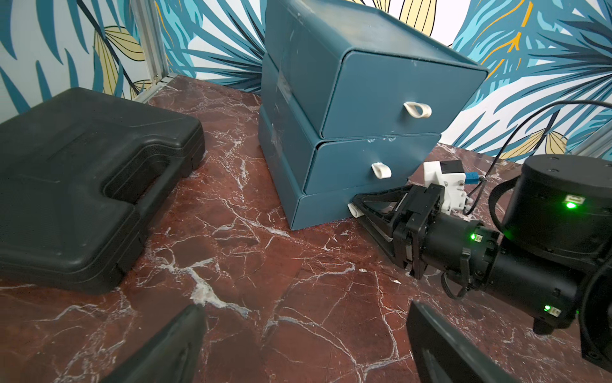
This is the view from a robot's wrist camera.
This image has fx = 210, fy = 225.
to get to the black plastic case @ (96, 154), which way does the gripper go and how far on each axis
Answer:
left by 23.5 cm, up by 1.3 cm and forward by 16.9 cm
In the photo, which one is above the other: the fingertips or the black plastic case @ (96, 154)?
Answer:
the black plastic case @ (96, 154)
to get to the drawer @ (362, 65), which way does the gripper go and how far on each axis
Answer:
right by 4.3 cm, up by 9.4 cm and forward by 12.4 cm
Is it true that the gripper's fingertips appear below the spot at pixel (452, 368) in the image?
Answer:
no
